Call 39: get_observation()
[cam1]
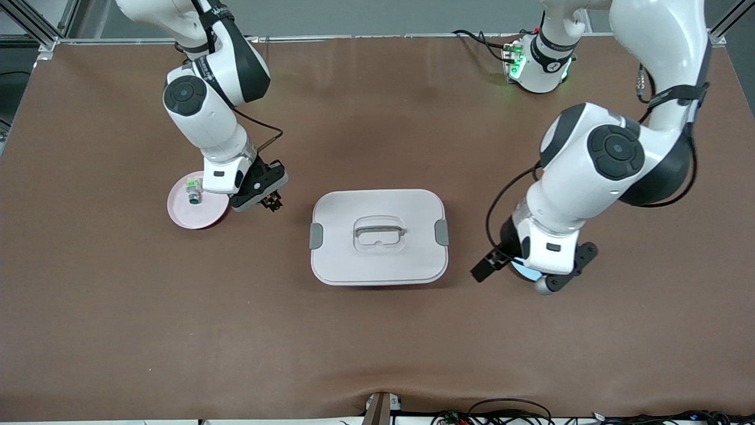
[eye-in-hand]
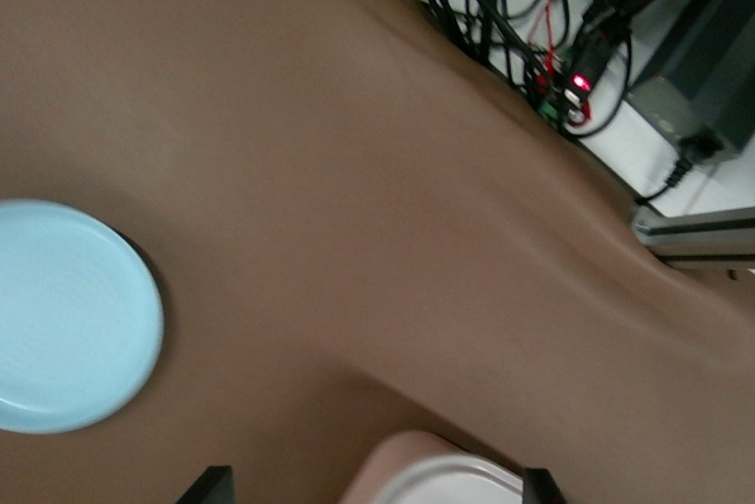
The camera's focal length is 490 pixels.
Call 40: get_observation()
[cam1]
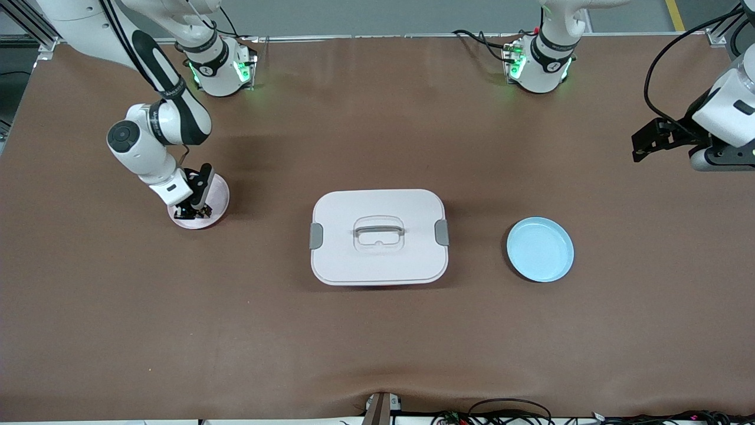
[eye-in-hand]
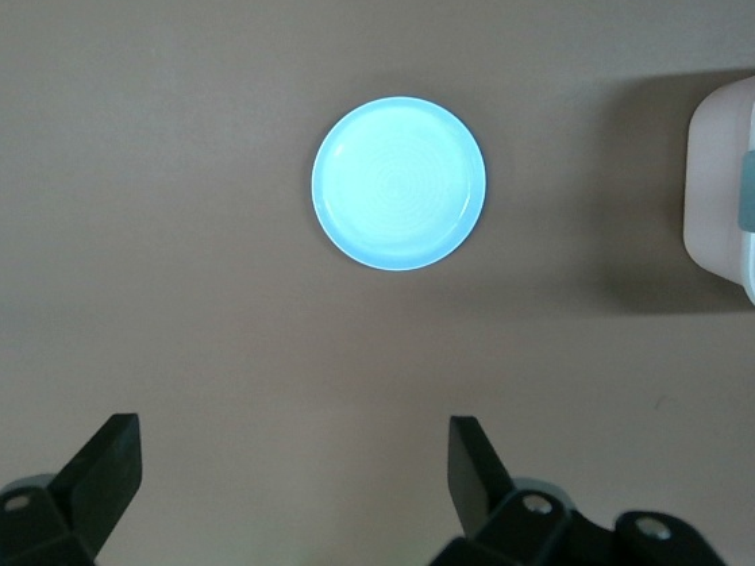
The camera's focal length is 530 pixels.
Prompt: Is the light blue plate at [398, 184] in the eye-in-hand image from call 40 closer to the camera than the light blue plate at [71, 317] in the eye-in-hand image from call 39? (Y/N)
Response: N.

